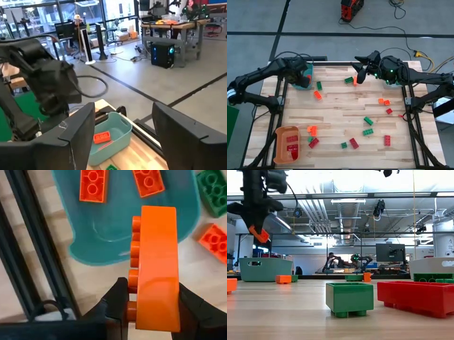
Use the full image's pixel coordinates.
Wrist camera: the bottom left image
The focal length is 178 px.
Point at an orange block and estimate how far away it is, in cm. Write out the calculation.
Position in the image: (157, 264)
Opposite edges: (153, 206), (153, 330)
Apparent span = 330 - 206 = 124 px
Physical span ≈ 6.7 cm
Distance = focal length × physical span / apparent span = 178 × 6.7 / 124 = 9.6 cm
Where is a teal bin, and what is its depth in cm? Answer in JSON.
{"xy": [119, 241], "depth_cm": 25.4}
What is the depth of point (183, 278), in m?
0.272
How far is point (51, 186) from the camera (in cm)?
25.3
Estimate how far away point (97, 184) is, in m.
0.229
